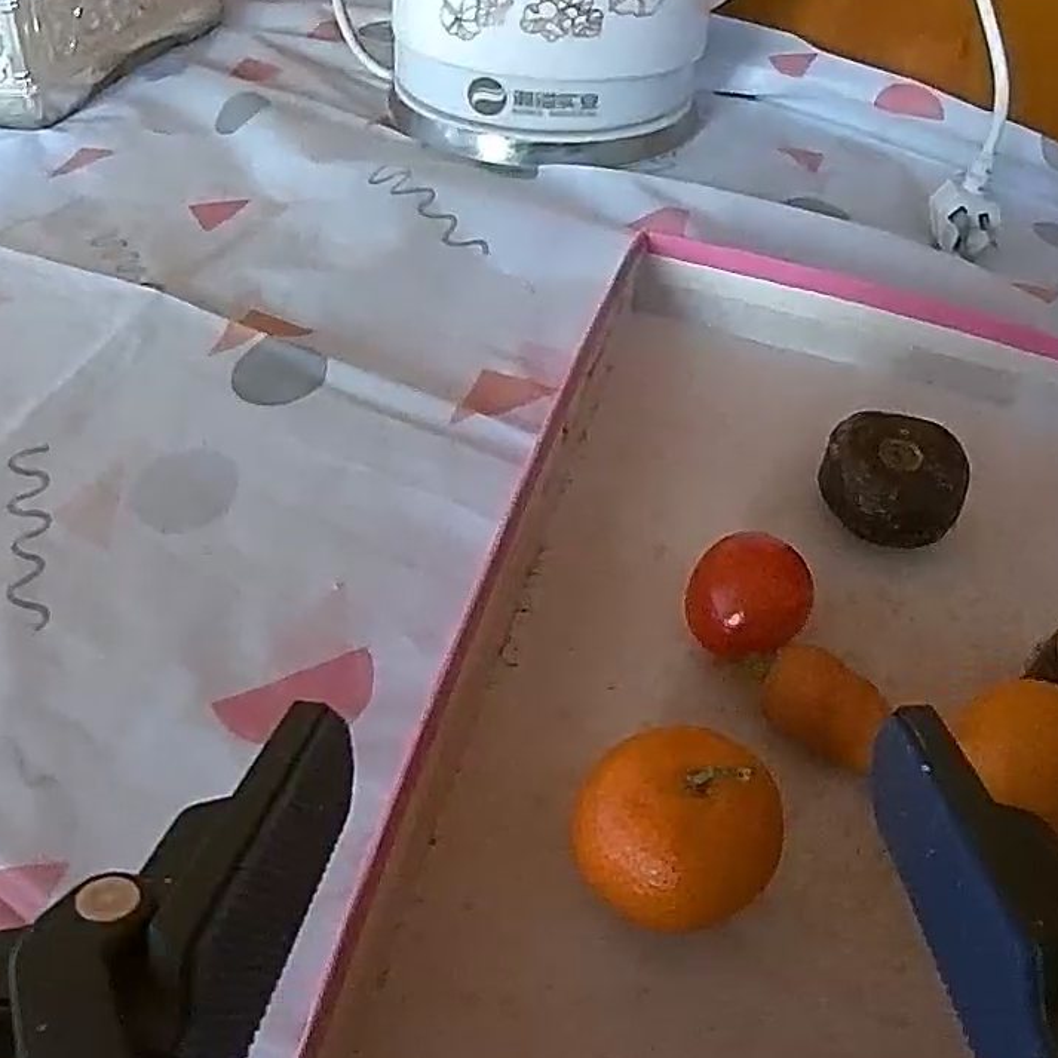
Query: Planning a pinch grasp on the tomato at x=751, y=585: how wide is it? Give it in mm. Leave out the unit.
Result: 30
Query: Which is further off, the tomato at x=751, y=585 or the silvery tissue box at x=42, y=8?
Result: silvery tissue box
